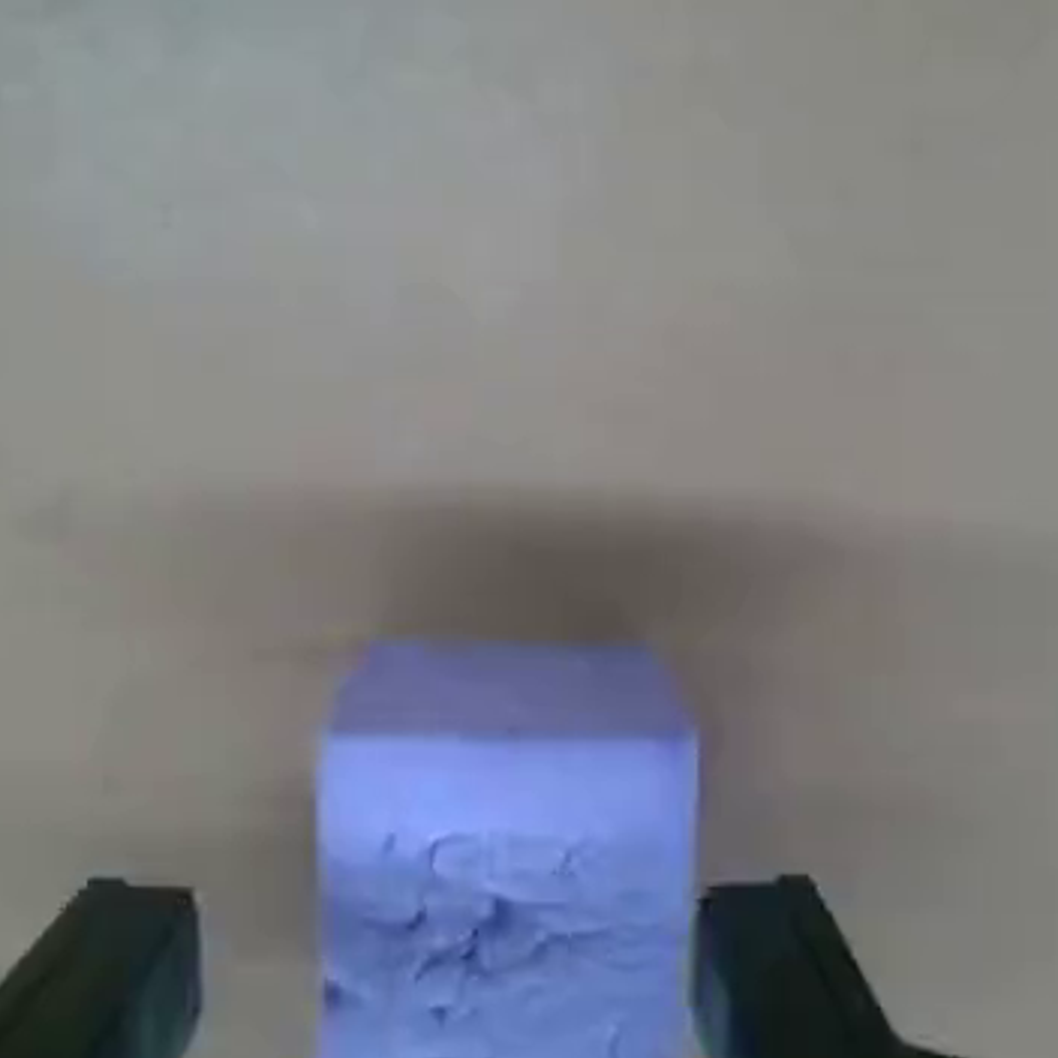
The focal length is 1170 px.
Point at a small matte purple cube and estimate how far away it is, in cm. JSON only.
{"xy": [509, 788], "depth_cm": 17.3}
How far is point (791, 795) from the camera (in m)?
0.24
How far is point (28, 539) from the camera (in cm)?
22.6
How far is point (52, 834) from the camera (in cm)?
23.5
